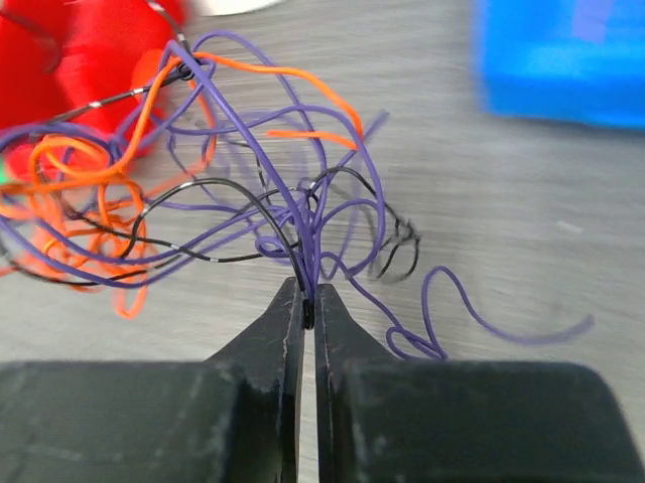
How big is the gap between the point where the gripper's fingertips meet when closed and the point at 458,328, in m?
0.088

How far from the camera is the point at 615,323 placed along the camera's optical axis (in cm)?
17.7

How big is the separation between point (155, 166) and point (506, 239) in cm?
24.3

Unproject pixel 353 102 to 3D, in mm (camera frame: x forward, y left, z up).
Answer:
(262, -18, 84)

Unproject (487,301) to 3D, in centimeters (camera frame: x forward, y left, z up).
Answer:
(20.0, -7.5, -2.7)

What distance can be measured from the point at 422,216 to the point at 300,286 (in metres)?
0.110

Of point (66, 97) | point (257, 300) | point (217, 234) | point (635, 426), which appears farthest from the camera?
point (66, 97)

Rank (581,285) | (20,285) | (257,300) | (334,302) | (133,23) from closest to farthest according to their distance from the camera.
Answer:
(334,302), (581,285), (257,300), (133,23), (20,285)

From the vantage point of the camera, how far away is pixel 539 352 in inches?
7.29

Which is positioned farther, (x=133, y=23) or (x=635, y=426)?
(x=133, y=23)

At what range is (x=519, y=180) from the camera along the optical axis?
0.209m

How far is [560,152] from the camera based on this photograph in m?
0.205

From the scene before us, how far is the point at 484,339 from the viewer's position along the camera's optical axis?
196 mm

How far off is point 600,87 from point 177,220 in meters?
0.243

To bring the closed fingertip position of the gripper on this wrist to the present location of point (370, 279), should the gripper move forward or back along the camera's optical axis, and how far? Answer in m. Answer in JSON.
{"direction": "forward", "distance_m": 0.076}

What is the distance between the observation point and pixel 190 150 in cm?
30.7

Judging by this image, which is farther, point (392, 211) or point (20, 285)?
point (20, 285)

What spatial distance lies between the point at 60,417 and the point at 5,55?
0.396m

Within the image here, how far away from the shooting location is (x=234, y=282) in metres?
0.259

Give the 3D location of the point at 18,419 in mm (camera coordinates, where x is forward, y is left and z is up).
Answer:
(31, 22, -13)

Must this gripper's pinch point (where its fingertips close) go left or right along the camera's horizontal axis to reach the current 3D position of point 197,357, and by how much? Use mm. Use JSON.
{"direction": "left", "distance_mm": 69}

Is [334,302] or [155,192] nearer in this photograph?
[334,302]

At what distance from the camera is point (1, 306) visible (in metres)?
0.345

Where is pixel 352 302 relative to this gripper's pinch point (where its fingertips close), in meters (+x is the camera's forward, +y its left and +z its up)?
(0.077, -0.020, -0.014)

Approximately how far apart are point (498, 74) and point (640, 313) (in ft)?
0.365

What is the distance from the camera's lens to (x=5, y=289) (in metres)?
0.349

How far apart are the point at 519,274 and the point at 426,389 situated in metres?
0.183
